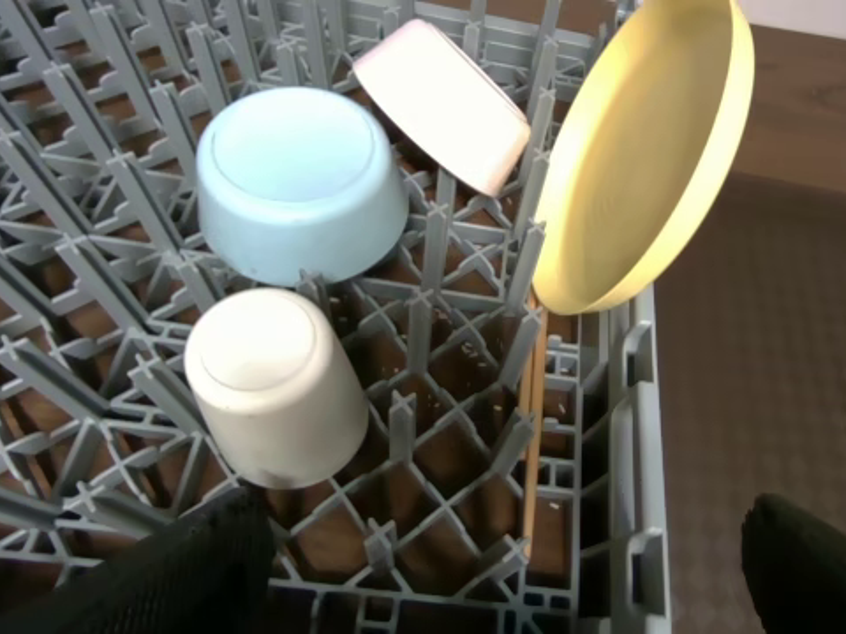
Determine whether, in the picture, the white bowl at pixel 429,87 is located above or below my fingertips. Above
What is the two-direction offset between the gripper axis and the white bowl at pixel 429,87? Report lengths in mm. Left: 43 mm, up: 48 mm
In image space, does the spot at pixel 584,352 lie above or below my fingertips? Above
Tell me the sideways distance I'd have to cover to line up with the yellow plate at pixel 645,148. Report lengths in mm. Right: 79 mm
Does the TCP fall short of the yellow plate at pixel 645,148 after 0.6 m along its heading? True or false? False
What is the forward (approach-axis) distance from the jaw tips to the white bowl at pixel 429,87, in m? 0.267 m
